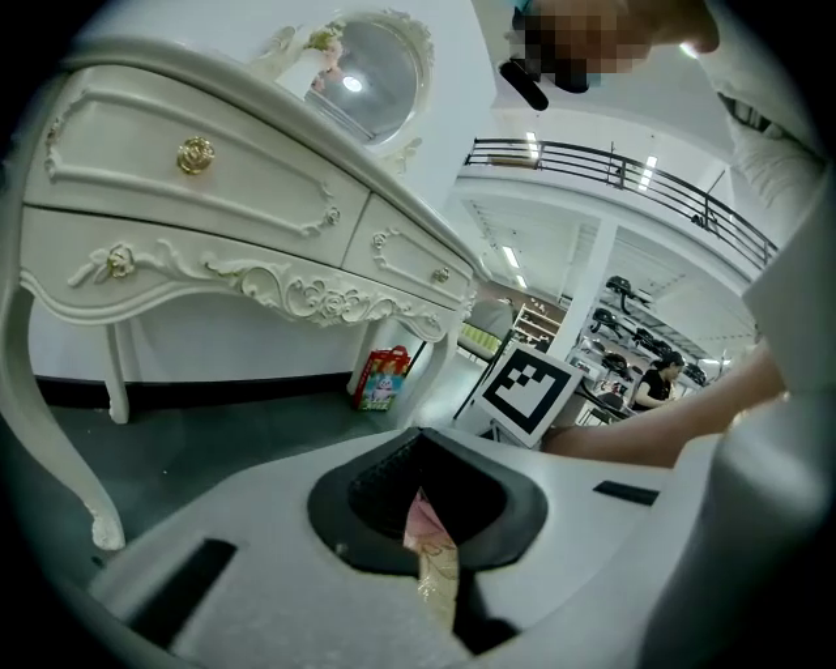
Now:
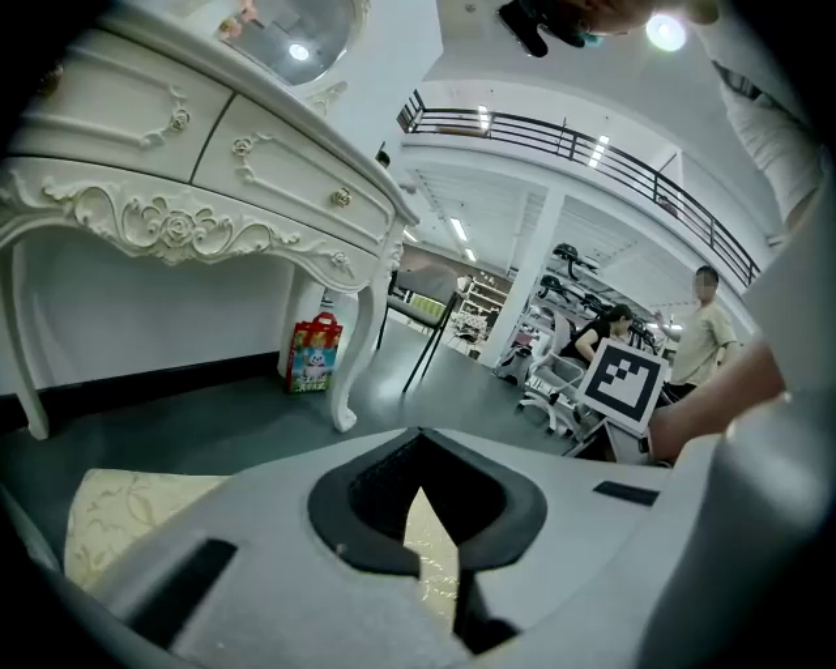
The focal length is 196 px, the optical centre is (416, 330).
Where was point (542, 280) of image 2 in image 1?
[595, 314]
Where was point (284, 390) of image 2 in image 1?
[352, 406]
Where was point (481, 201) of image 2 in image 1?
[533, 230]
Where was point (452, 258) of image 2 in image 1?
[503, 283]
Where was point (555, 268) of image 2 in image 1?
[608, 301]
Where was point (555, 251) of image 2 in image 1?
[608, 284]
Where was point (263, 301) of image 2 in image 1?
[345, 330]
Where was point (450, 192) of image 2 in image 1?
[502, 221]
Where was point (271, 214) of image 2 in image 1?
[394, 291]
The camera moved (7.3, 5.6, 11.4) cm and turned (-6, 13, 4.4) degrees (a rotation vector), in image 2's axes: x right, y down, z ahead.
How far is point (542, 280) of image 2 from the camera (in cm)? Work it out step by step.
Match in image 1: (595, 314)
Lens distortion: too large to triangulate
Depth ≈ 208.0 cm
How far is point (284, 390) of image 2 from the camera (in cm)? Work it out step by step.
Match in image 1: (352, 406)
Lens distortion: too large to triangulate
Depth ≈ 70.8 cm
